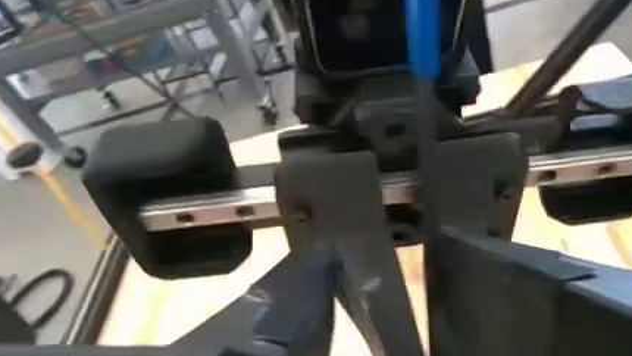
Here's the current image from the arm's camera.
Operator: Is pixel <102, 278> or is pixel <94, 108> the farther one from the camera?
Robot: pixel <94, 108>
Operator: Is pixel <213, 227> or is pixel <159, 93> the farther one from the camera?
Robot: pixel <159, 93>
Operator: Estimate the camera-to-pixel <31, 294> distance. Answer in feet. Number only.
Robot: 7.0
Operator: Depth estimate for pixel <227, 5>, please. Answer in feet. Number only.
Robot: 6.9
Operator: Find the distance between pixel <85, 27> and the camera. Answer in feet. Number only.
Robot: 6.8
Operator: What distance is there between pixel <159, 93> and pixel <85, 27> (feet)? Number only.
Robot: 2.8
